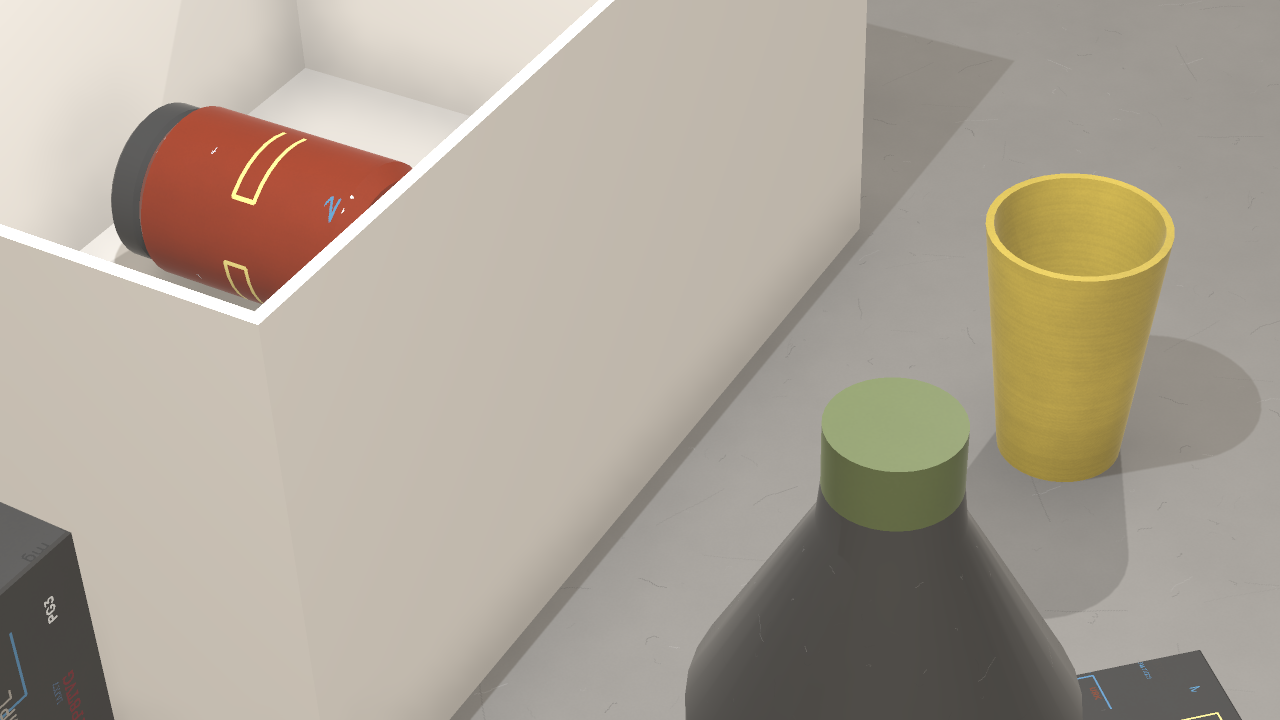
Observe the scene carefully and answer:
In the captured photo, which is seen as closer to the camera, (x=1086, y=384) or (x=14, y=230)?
(x=14, y=230)

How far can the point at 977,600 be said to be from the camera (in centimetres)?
51.3

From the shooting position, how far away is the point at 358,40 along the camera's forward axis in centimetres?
117.4

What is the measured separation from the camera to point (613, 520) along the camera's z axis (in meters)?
0.94

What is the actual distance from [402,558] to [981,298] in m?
0.34

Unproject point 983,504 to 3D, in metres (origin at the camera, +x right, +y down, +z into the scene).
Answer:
(0.131, 0.055, 0.945)

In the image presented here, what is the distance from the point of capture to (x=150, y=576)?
78.4cm

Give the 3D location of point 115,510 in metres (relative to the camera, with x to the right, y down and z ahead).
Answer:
(-0.164, 0.047, 0.772)

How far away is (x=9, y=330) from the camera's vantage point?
0.75m

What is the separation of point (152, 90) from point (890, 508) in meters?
0.68

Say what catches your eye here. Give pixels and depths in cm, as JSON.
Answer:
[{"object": "jar", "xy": [238, 196], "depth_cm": 100.4}]

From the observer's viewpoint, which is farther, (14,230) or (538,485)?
(538,485)

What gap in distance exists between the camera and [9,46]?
1.01m

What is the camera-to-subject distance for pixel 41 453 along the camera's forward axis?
0.78m

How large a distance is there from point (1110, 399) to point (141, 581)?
0.37 metres

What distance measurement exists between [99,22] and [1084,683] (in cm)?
52.6

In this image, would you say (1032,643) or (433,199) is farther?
(433,199)

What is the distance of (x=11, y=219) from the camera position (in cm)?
104.1
